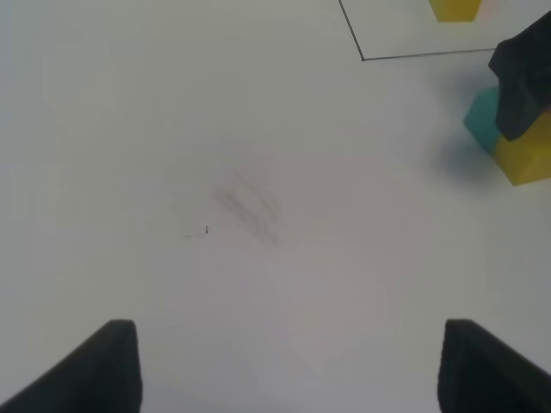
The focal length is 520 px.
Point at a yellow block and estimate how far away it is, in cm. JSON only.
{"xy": [444, 13], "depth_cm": 57.4}
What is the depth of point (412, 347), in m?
0.361
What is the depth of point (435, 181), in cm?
45.0
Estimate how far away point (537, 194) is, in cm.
44.8
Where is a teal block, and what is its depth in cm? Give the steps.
Pixel: (479, 120)
Endpoints: (480, 92), (483, 148)
Span in the image = √((483 − 480)² + (148 − 92)²) = 56 px
True span ≈ 5.0 cm
Depth = focal length × true span ÷ span in the image = 520 × 5.0 ÷ 56 = 46.4 cm
